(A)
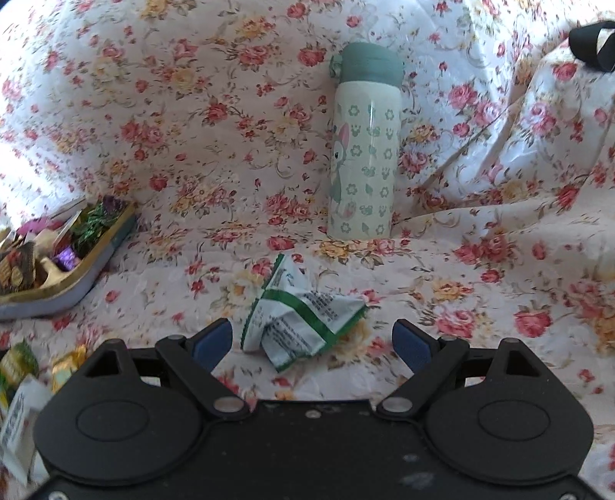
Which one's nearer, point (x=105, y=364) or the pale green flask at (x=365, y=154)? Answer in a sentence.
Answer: The nearer to the camera, of point (x=105, y=364) and the pale green flask at (x=365, y=154), is point (x=105, y=364).
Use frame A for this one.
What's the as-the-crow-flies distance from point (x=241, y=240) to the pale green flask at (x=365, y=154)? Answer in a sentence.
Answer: Between point (x=241, y=240) and the pale green flask at (x=365, y=154), the distance is 14.0 cm.
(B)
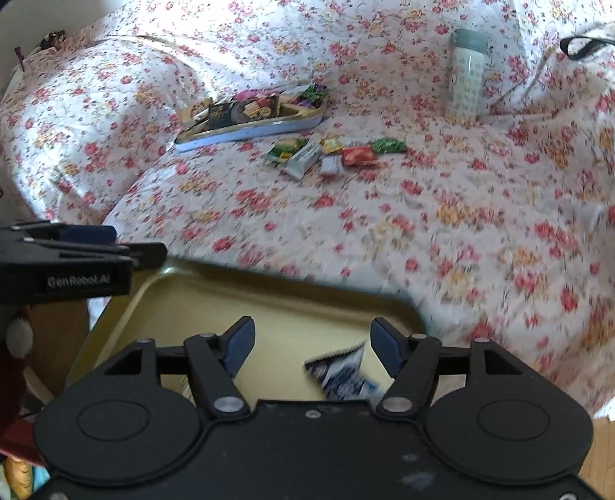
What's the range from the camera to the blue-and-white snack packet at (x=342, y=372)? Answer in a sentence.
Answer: The photo places the blue-and-white snack packet at (x=342, y=372) at a depth of 19.3 cm.
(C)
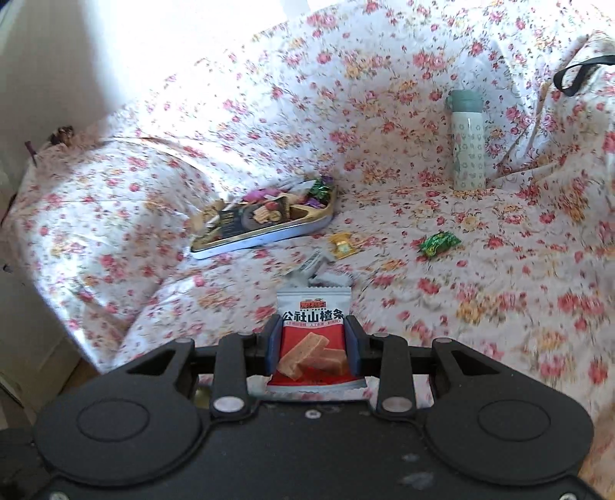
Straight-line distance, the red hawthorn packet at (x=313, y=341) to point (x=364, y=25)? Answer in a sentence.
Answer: Measured point to point, the red hawthorn packet at (x=313, y=341) and point (x=364, y=25) are 50.6 cm apart.
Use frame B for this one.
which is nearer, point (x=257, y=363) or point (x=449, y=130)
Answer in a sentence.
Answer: Looking at point (x=257, y=363) and point (x=449, y=130), the camera sits closer to point (x=257, y=363).
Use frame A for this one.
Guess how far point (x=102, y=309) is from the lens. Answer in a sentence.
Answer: Point (x=102, y=309) lies at roughly 19.1 cm from the camera.
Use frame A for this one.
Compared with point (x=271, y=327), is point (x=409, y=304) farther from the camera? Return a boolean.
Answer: true
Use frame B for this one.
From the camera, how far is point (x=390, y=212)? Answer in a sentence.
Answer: Point (x=390, y=212) lies at roughly 30.3 cm from the camera.
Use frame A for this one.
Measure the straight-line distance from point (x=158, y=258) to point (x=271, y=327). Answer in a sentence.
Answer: Measured point to point, point (x=158, y=258) and point (x=271, y=327) are 17.1 cm apart.
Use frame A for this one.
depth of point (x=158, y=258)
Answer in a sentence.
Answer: Point (x=158, y=258) has a depth from the camera of 25.3 cm.
